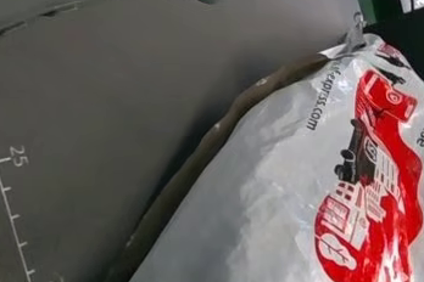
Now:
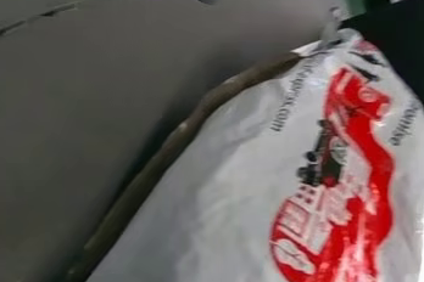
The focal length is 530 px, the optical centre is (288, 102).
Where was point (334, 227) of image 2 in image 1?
[372, 224]
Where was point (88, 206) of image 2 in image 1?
[127, 204]
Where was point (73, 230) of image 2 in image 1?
[114, 227]
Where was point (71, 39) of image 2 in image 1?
[109, 39]
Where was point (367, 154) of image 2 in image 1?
[394, 155]
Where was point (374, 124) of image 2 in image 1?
[401, 125]
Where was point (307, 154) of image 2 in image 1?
[343, 152]
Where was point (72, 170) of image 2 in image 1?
[112, 168]
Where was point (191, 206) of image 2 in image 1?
[235, 201]
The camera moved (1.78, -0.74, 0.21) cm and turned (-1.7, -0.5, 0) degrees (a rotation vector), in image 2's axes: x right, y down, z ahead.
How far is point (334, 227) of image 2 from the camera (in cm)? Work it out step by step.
Match in image 1: (372, 224)
Lens distortion: small
Without the rotation = (372, 224) rotated by (1.7, 0.5, 0) degrees = (376, 208)
Parallax in x = 376 - 334 = 42 px
Pixels from centre = 376 - 288 = 88 px
Depth = (focal length * move right - pixels from centre * move ahead) / parallax = (530 * 1.78 - 88 * 0.21) / 42 = (943.4 - 18.48) / 42 = 924.92 / 42 = 22.0 cm
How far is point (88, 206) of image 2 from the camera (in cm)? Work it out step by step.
Match in image 1: (127, 204)
Lens distortion: small
Without the rotation = (127, 204) rotated by (1.7, 0.5, 0) degrees = (133, 188)
Parallax in x = 133 - 88 = 45 px
Pixels from centre = 133 - 288 = -155 px
Depth = (focal length * move right - pixels from centre * move ahead) / parallax = (530 * 1.78 - (-155) * 0.21) / 45 = (943.4 - (-32.55)) / 45 = 975.95 / 45 = 21.7 cm
